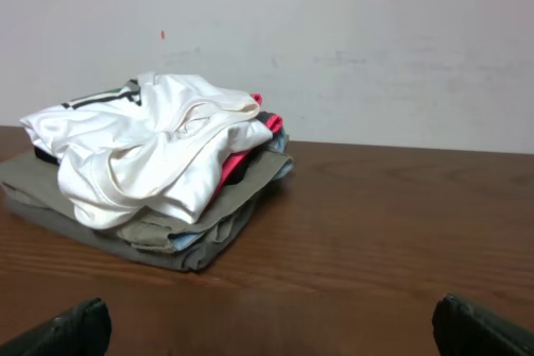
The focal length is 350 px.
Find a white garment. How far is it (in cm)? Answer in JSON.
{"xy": [141, 148], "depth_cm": 31.8}
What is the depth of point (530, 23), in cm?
51.6
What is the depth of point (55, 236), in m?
0.375
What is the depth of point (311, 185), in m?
0.491
